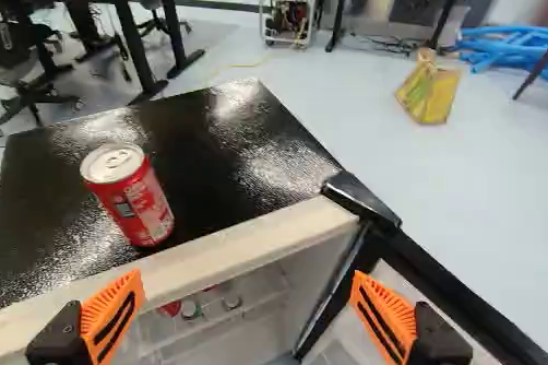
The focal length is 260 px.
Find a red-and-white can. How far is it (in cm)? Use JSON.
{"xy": [117, 171], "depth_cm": 23.0}
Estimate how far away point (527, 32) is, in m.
2.214
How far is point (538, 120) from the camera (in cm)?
180.0
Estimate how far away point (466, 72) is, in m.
2.239
